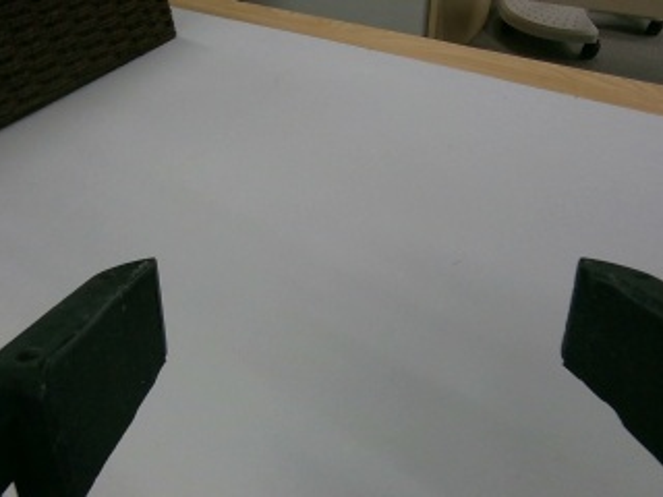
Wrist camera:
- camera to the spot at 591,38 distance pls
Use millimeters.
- Roughly 1574 millimeters from the viewpoint.
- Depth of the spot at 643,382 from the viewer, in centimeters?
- 7.8 centimeters.
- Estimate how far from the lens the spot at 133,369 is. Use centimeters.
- Roughly 7.9 centimeters.
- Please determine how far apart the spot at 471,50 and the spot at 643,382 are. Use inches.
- Roughly 18.9 inches.
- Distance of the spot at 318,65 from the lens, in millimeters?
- It's 442 millimeters away.
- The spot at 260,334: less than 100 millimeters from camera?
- No
